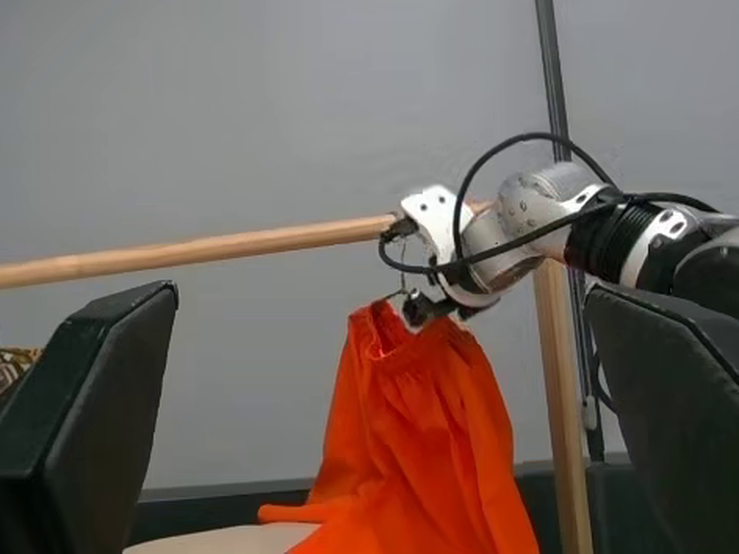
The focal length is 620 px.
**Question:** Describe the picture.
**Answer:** A robot arm is next to a bright orange garment hanging below a wooden rail, with a plain grey wall behind and dark gripper fingers at the sides.

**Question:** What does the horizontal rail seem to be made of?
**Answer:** Light-coloured wood.

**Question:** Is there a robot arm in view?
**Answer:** Yes, on the right.

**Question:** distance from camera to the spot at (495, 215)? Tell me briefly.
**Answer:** The scene depth at the spot at (495, 215) is 47.1 cm.

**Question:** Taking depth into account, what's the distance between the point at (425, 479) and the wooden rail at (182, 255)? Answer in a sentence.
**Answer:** In the real scene, the point at (425, 479) and the wooden rail at (182, 255) are separated by 34.0 cm, point to point.

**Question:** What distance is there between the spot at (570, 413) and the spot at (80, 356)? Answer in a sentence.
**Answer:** Going straight from the spot at (570, 413) to the spot at (80, 356) covers 60.1 cm.

